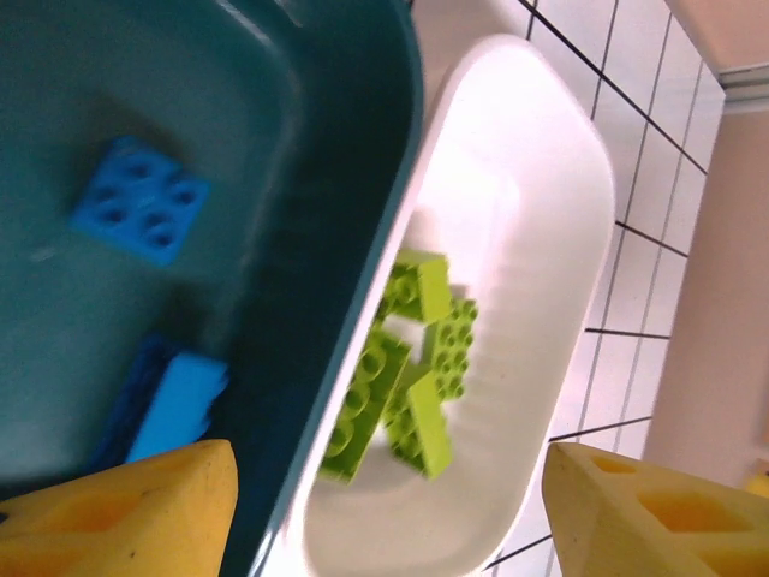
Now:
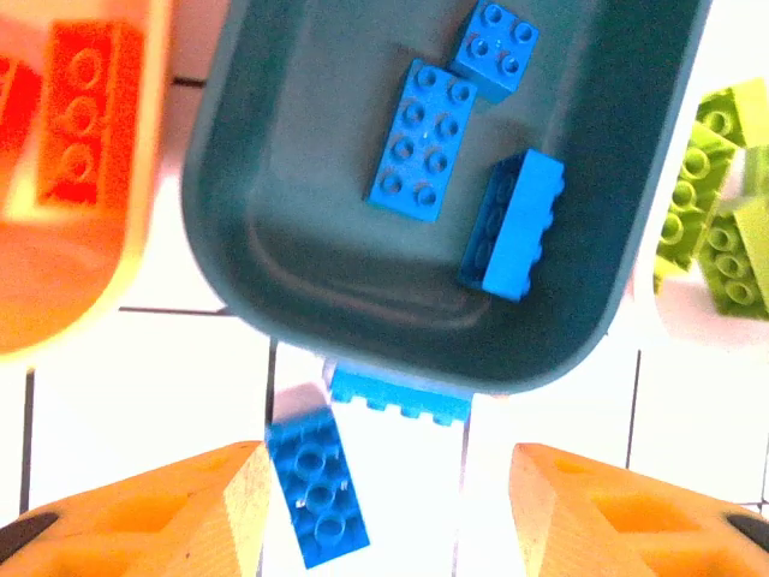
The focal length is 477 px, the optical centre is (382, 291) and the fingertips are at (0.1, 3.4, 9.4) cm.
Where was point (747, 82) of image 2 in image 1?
[431, 261]
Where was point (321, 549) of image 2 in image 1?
out of view
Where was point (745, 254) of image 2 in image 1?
[415, 417]
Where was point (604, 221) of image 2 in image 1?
[264, 449]
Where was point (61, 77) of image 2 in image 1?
out of view
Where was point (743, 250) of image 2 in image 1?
[413, 413]
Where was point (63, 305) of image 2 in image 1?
out of view
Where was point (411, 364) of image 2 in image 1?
out of view
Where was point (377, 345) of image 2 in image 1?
out of view
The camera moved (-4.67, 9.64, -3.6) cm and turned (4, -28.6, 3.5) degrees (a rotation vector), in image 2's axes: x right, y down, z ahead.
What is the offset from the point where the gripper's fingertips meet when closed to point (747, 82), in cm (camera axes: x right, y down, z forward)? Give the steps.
Match in image 1: (431, 261)
Lens distortion: small
Corrected for the turn = (431, 261) rotated by (-4, 28.6, -3.5) degrees = (707, 280)
Shift in y = 280 - 82 = 198 px
Pixels from centre = 280 - 291 = -11 px
Depth = (focal length * move down - pixels from centre * move ahead) / shift = (477 * 9.64 - (-11) * (-3.6)) / 198 = (4598.28 - 39.6) / 198 = 4558.68 / 198 = 23.0 cm
Right of the camera: about 17.9 cm
Down from the camera: about -10.2 cm
Offset = (right, down, depth) - fingertips = (17.9, -10.2, 23.0) - (0.1, 3.4, 9.4) = (17.8, -13.6, 13.6) cm
Between the fingers? no
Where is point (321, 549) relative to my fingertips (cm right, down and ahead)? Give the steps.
Match in image 1: out of view, so can't triangulate
Depth: about 21.2 cm
Right of the camera = (x - centre x) * depth / focal length = (321 - 382) * 21.2 / 477 = -2.7 cm
Down from the camera = (y - centre y) * depth / focal length = (549 - 291) * 21.2 / 477 = 11.5 cm
Offset = (right, down, depth) - fingertips = (-2.7, 11.5, 21.2) - (0.1, 3.4, 9.4) = (-2.8, 8.1, 11.8) cm
Between the fingers? no
